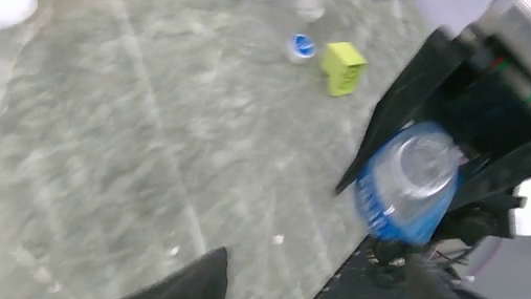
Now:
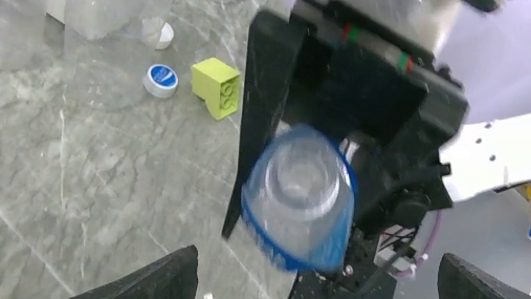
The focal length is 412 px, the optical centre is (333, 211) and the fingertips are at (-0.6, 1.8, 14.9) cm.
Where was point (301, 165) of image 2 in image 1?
[425, 152]
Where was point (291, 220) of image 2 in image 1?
[402, 193]
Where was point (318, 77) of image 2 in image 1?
[455, 91]
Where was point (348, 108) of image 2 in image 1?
[471, 122]
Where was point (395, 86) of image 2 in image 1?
[519, 115]
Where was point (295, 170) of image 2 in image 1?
[419, 155]
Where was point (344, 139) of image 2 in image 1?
[457, 145]
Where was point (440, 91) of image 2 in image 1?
out of view
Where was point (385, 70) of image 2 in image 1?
[517, 100]
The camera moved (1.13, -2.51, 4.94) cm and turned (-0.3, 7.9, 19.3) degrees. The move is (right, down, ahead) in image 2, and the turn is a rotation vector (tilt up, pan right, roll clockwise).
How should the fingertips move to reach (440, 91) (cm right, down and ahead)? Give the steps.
Same point in image 1: out of view, so can't triangulate
Depth by eye ~ 16.7 cm
Right of the camera = (x - centre x) * depth / focal length = (440 - 333) * 16.7 / 412 = 4.3 cm
Down from the camera = (y - centre y) * depth / focal length = (91 - 211) * 16.7 / 412 = -4.9 cm
From the fingertips = (right, down, depth) - fingertips = (4.3, -4.9, 16.7) - (-0.6, 1.8, 14.9) = (4.9, -6.7, 1.8) cm
Between the fingers? no
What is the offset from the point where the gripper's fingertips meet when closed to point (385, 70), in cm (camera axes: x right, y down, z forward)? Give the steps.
Same point in image 1: (517, 100)
Lens distortion: too large to triangulate
Depth by eye ~ 16.7 cm
Right of the camera = (x - centre x) * depth / focal length = (385 - 333) * 16.7 / 412 = 2.1 cm
Down from the camera = (y - centre y) * depth / focal length = (70 - 211) * 16.7 / 412 = -5.7 cm
From the fingertips = (right, down, depth) - fingertips = (2.1, -5.7, 16.7) - (-0.6, 1.8, 14.9) = (2.7, -7.5, 1.8) cm
Between the fingers? no
